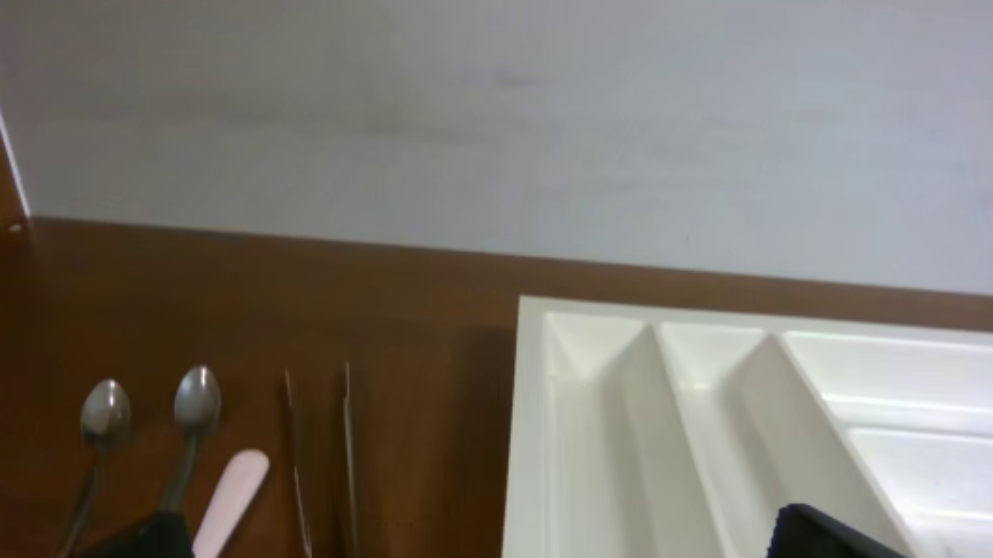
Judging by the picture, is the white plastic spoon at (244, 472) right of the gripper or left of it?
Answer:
Left
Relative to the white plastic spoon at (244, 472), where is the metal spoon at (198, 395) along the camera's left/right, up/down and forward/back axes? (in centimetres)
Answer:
4.4 centimetres to the left, 3.8 centimetres up, 3.9 centimetres forward
